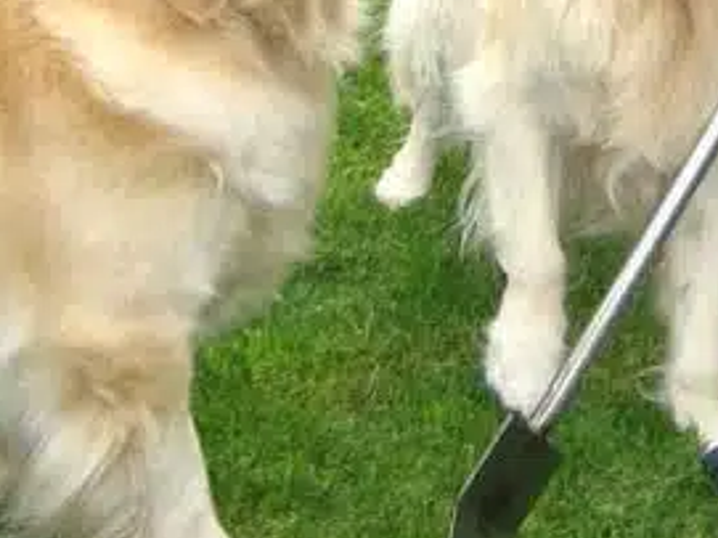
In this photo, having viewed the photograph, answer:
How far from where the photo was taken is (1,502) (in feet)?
12.0

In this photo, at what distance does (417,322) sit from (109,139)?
54.3 inches

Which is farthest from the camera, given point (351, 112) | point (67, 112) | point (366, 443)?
point (351, 112)

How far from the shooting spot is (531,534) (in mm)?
3813

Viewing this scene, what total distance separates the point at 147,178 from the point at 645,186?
134 centimetres

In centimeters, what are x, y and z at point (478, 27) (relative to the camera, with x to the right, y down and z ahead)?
(22, -44, 447)

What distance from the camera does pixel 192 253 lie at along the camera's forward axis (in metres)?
3.41

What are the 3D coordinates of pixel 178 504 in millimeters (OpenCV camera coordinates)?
(-257, 337, 3555)

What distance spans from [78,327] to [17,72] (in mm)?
359

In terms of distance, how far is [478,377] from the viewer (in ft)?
14.4

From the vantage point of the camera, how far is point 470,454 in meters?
4.09

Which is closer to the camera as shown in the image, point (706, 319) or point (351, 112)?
point (706, 319)

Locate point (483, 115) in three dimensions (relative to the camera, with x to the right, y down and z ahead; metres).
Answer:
(0.22, -0.28, 4.43)

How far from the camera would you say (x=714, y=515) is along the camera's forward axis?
154 inches

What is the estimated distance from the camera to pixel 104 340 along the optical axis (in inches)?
133

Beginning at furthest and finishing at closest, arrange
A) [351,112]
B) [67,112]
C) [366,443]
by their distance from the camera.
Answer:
[351,112] > [366,443] > [67,112]

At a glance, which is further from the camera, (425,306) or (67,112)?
(425,306)

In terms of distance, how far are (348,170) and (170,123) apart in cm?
195

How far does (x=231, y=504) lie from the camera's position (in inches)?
154

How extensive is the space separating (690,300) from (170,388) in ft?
3.68

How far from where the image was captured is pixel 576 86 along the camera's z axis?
4.31 metres

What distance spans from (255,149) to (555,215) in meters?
1.13

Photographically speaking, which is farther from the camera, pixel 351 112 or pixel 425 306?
pixel 351 112
